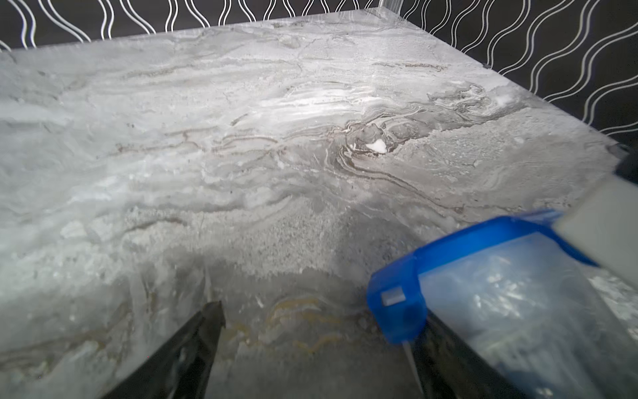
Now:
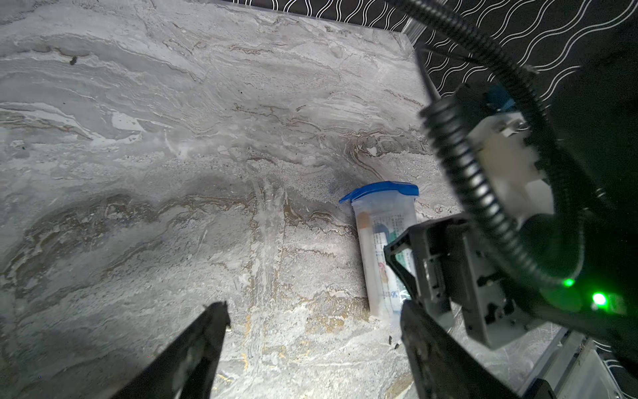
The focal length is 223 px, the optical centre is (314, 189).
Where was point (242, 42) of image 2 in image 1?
[145, 67]
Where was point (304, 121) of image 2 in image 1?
[246, 137]
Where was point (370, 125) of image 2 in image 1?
[362, 111]
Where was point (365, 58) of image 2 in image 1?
[334, 39]
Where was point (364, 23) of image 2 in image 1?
[326, 10]
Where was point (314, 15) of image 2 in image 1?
[258, 19]
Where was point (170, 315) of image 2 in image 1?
out of view
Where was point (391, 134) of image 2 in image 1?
[402, 113]
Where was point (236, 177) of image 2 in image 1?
[90, 277]
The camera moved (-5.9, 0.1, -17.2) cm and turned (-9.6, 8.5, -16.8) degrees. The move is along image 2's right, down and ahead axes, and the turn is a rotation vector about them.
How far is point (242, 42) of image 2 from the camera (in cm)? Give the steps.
In image 1: (145, 67)
Lens distortion: small, but non-square pixels can throw off triangulation
Estimated depth ≈ 37.6 cm
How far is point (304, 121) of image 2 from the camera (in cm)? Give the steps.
In image 1: (246, 137)
Lens distortion: small
Corrected for the turn = (246, 137) rotated by (9.6, -8.5, 16.8) degrees = (229, 67)
Parallax in x = 229 - 304 = -75 px
Pixels from centre = 229 - 314 = -85 px
Depth = (focal length × move right - pixels from centre × move ahead) / parallax = (223 × (-5.9) - (-85) × (-17.2)) / (-75) = (-1315.7 - 1462) / (-75) = -2777.7 / (-75) = 37.0 cm
